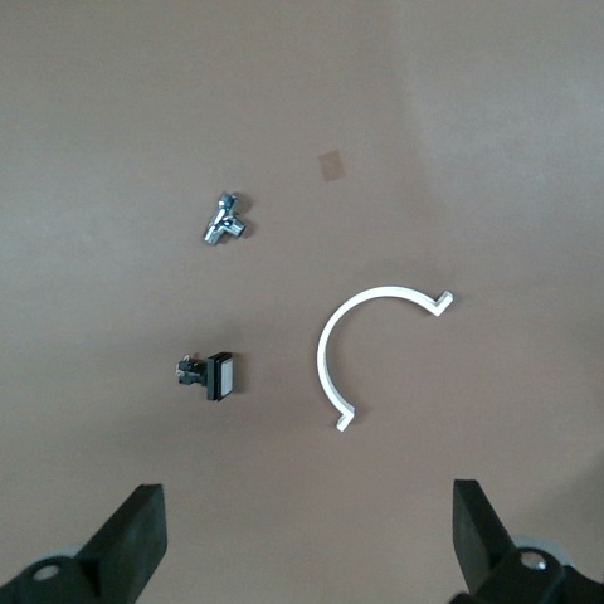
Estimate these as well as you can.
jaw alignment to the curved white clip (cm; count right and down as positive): [11.0, -3.0]
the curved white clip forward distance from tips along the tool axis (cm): 37.1
